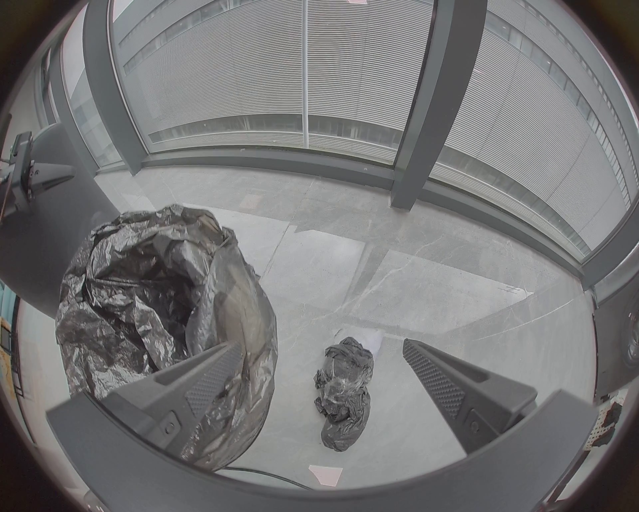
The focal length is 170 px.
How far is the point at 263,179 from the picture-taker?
0.562 metres

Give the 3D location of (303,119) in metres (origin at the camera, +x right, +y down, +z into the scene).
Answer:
(-0.052, -0.455, 0.485)

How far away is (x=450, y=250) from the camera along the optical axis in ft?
1.339

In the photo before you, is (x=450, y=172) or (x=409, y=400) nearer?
(x=409, y=400)

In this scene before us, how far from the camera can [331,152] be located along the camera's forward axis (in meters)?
0.560

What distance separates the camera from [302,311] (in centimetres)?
32.8

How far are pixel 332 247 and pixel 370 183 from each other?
0.941 ft

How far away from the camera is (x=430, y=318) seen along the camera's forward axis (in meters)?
0.314

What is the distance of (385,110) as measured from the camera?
396 millimetres

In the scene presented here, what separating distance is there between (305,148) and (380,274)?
0.519 meters

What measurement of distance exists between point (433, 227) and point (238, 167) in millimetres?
731

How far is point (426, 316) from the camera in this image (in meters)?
0.316

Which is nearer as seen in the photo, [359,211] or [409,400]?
[409,400]

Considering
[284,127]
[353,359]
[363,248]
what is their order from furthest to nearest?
[284,127], [363,248], [353,359]

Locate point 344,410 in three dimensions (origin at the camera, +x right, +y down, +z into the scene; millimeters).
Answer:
(35, 206, 183)

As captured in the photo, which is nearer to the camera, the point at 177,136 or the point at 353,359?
the point at 353,359

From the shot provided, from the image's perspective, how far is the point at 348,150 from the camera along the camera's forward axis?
538mm

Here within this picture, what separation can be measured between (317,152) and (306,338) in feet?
1.939

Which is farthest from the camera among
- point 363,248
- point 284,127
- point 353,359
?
point 284,127

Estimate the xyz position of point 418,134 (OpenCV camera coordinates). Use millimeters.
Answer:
(227, -276, 309)

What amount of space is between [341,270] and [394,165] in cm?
42.7

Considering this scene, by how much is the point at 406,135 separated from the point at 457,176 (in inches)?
9.26

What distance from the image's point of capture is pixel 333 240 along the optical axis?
418 millimetres
